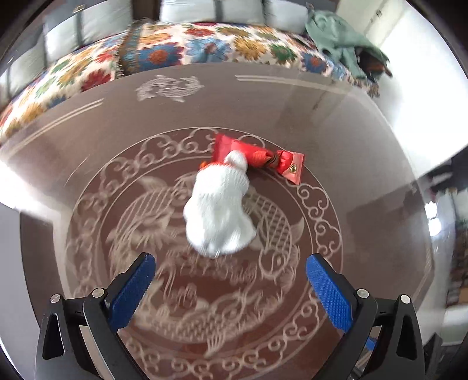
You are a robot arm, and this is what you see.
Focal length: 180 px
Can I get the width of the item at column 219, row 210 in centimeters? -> 5.4 cm
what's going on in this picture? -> a gripper with black and blue fingers is over a dark patterned table holding a white object and a red one, with colorful floral fabric behind it.
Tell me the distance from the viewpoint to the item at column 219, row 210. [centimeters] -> 14.9 cm
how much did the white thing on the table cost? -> can't tell from a photo
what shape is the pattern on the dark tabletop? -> it's a round pattern made of rings of pale, leaf-like marks.
